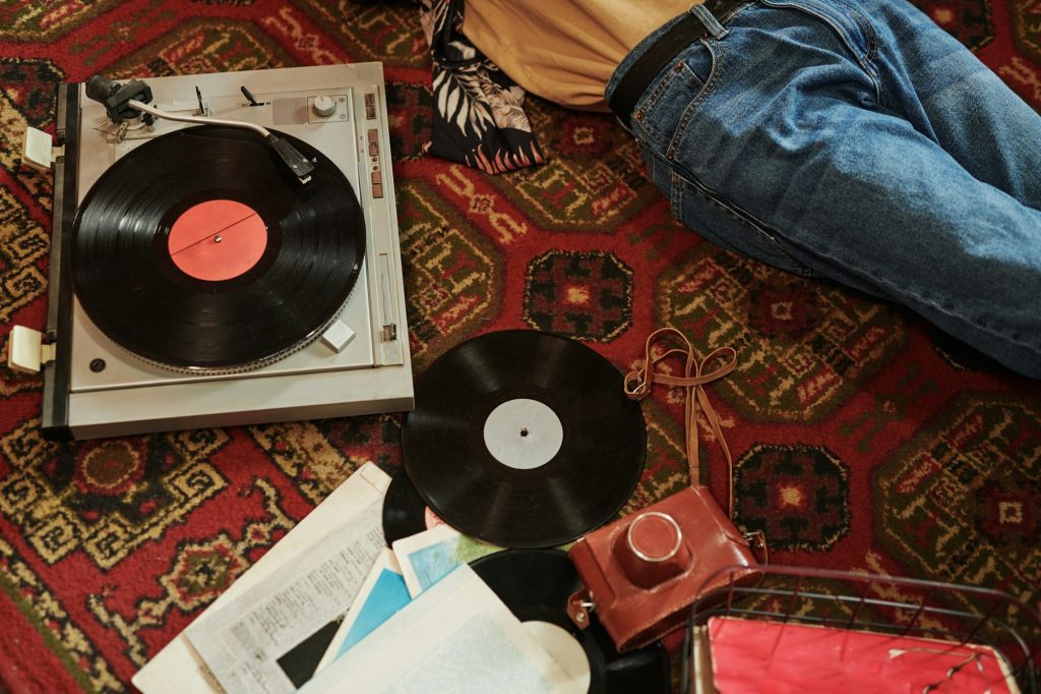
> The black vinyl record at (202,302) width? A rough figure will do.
0.3 meters.
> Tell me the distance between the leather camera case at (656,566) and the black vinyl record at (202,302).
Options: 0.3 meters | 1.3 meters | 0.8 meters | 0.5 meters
0.5 meters
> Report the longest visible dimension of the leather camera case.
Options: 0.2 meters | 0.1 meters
0.2 meters
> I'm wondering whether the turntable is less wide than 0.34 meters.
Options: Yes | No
No
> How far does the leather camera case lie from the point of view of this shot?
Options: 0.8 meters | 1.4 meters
1.4 meters
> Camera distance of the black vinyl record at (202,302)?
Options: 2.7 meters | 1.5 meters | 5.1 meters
1.5 meters
